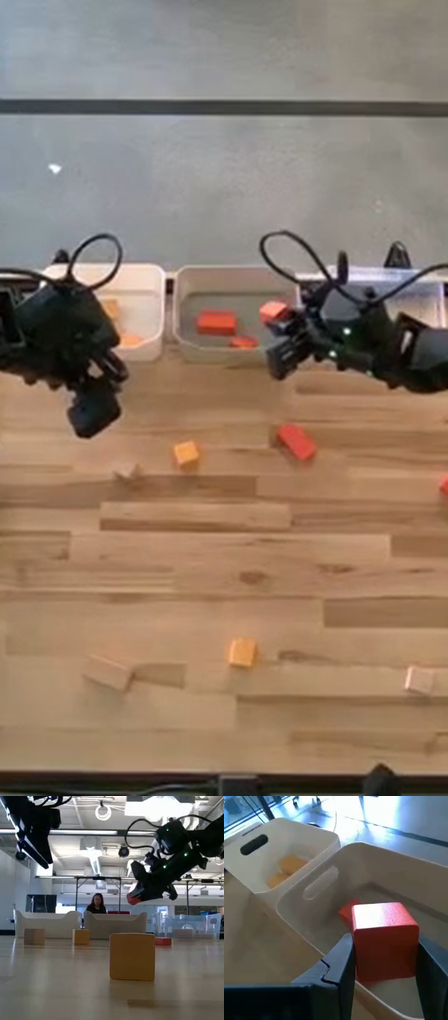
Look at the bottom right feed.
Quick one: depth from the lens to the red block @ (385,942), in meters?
0.089 meters
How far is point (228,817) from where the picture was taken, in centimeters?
359.4 centimeters
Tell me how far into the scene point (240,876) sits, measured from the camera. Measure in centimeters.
38.5 centimeters
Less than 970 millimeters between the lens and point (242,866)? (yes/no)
yes
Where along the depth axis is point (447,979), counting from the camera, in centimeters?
5.9 centimeters
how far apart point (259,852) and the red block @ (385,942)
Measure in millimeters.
389 millimeters
